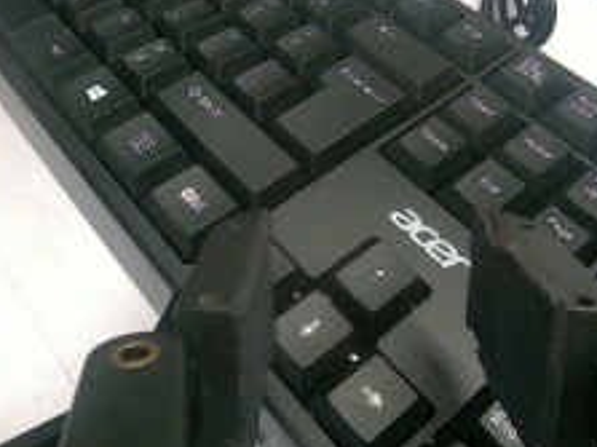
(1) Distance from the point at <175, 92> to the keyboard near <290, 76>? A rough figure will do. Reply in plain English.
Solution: Measured in 3D, the distance from the keyboard near <290, 76> to the point at <175, 92> is 32 millimetres.
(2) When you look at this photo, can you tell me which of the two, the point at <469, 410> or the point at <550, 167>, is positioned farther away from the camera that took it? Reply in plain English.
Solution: For the point at <469, 410> versus the point at <550, 167>, the deeper object is the point at <550, 167>.
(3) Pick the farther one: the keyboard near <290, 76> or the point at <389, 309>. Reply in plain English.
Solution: When the keyboard near <290, 76> and the point at <389, 309> are compared by camera distance, the farther is the keyboard near <290, 76>.
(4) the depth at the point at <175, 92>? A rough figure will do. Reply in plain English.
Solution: The distance from the camera to the point at <175, 92> is 161 millimetres.
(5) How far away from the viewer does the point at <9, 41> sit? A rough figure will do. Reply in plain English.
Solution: The depth at the point at <9, 41> is 179 millimetres.
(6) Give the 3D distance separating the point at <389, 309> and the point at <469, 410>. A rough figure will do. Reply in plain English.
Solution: distance from the point at <389, 309> to the point at <469, 410> is roughly 26 millimetres
